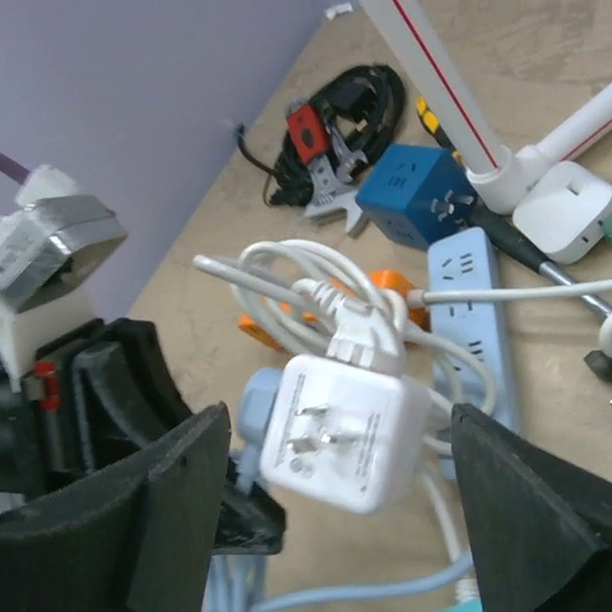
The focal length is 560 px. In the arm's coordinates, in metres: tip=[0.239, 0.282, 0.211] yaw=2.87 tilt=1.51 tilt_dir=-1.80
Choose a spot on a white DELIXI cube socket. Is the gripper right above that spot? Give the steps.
White DELIXI cube socket: pixel (339, 458)
Going straight down, the gripper lands at: (572, 570)
Error right in the image ≈ -0.045 m
Error up in the image ≈ 0.022 m
Image right, in the arm's axes = (cos(yaw), sin(yaw)) = (cos(2.87), sin(2.87)) = (-0.963, 0.268)
Image up, in the arm's axes = (-sin(yaw), cos(yaw)) = (-0.268, -0.963)
Move = error right × image right + error up × image up = -0.045 × (-0.963, 0.268) + 0.022 × (-0.268, -0.963) = (0.037, -0.033) m
Target = tip + move = (0.239, 0.282) + (0.037, -0.033) = (0.276, 0.249) m
Distance to move = √(0.037² + (-0.033)²) = 0.050 m
Lined up (within 0.02 m)? 0.050 ≥ 0.02, so no
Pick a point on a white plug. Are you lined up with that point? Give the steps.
White plug: pixel (573, 200)
Going straight down, the gripper lands at: (572, 570)
Error right in the image ≈ 0.064 m
Error up in the image ≈ 0.202 m
Image right, in the arm's axes = (cos(yaw), sin(yaw)) = (cos(2.87), sin(2.87)) = (-0.963, 0.268)
Image up, in the arm's axes = (-sin(yaw), cos(yaw)) = (-0.268, -0.963)
Move = error right × image right + error up × image up = 0.064 × (-0.963, 0.268) + 0.202 × (-0.268, -0.963) = (-0.116, -0.177) m
Target = tip + move = (0.239, 0.282) + (-0.116, -0.177) = (0.123, 0.105) m
Distance to move = √((-0.116)² + (-0.177)²) = 0.212 m
Lined up (within 0.02 m)? 0.212 ≥ 0.02, so no
